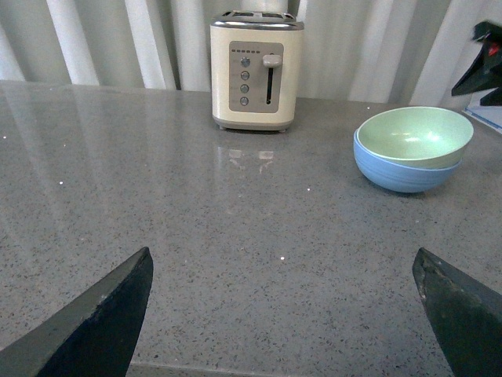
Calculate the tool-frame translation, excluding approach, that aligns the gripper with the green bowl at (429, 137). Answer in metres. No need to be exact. It's 0.25 m to the right and 0.08 m down.
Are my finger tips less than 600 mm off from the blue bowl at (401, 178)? yes
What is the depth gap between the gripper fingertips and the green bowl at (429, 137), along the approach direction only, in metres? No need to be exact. Something like 0.35 m.
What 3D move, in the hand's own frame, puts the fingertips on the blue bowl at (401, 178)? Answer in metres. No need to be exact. The TCP reaches the blue bowl at (401, 178) after a tool-frame translation of 0.17 m to the right, 0.10 m down and 0.26 m forward.
